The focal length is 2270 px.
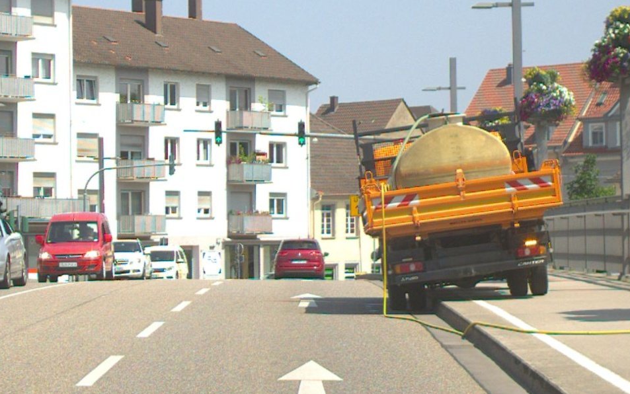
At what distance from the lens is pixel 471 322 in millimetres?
25755

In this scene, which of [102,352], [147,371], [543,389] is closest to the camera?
[543,389]

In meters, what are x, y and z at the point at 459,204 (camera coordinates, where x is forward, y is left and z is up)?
(27.80, -1.76, -0.09)

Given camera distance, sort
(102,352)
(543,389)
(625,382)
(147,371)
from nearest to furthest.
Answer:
(625,382), (543,389), (147,371), (102,352)

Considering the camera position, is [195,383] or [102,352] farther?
[102,352]

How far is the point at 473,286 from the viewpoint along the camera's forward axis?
29.0m

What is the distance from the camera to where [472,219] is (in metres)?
27.8

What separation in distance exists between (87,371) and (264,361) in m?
1.90

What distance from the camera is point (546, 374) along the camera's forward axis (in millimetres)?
17099

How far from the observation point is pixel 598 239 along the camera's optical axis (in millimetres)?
40964

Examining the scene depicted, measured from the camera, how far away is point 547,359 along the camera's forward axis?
723 inches

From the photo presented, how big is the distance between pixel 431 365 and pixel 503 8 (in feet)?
109

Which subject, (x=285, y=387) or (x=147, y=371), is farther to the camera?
(x=147, y=371)

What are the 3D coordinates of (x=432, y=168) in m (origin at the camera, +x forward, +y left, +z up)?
(28.40, -1.45, 0.35)

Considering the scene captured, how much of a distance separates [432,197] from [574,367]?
10.5 m

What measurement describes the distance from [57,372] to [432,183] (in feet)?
34.6

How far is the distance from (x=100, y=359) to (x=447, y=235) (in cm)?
905

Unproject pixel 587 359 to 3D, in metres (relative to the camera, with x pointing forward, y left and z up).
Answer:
(18.12, -2.16, -1.28)

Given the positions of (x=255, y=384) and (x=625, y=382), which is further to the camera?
(x=255, y=384)

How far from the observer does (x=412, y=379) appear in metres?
18.2

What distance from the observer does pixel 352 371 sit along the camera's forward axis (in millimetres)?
18904

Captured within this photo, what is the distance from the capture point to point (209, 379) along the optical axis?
1802 centimetres

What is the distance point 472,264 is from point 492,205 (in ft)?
2.59
